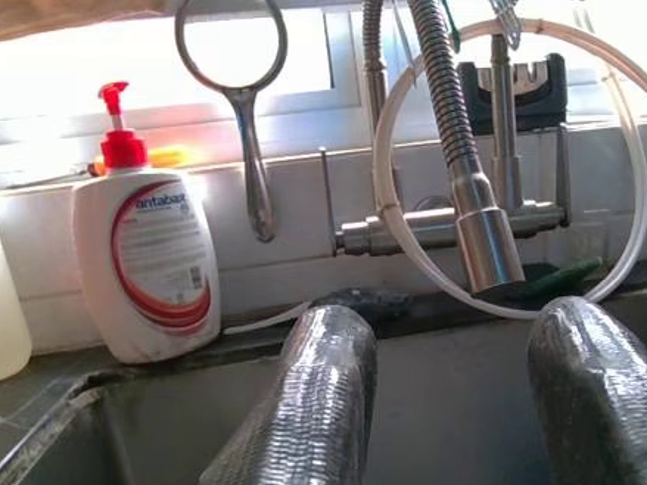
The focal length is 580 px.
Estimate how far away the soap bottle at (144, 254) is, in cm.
38.2
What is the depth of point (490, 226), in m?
0.232
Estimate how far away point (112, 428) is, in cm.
39.1
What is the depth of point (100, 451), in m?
0.375
